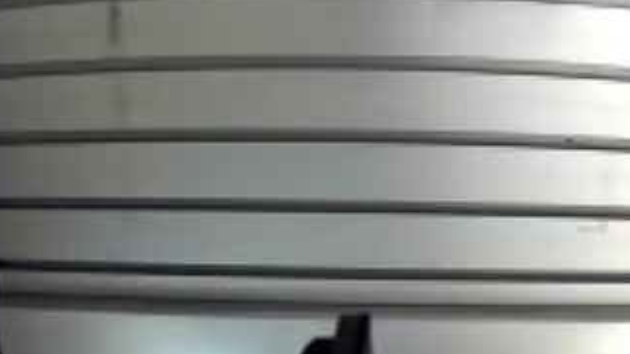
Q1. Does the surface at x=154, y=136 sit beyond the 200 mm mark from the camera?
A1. Yes.

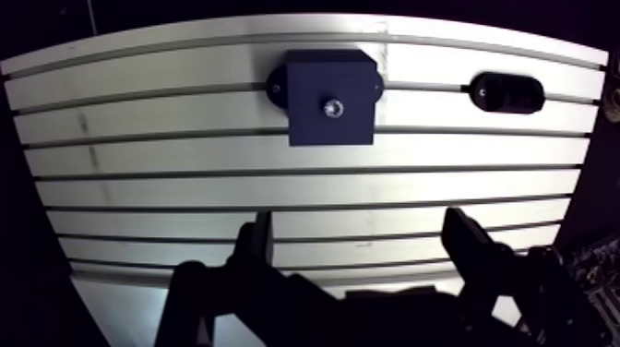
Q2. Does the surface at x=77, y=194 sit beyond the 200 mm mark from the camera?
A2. Yes.

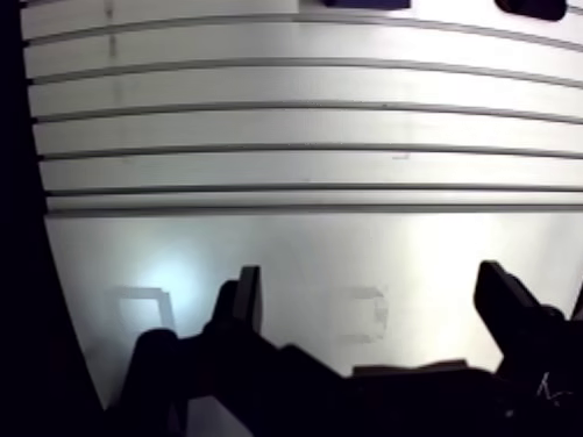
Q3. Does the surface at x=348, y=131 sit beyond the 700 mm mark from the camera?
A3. No.

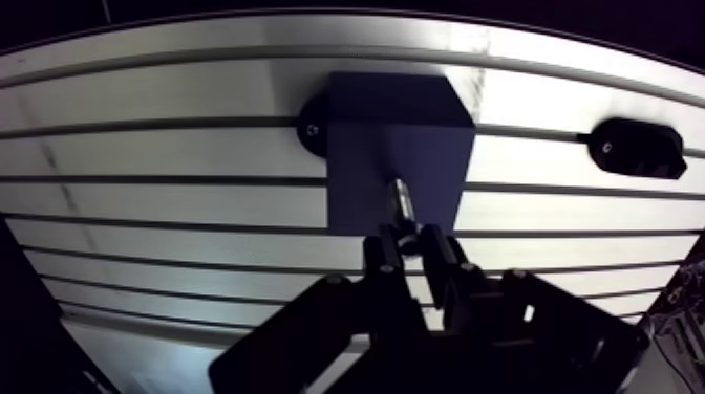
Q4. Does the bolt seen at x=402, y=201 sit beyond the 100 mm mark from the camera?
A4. Yes.

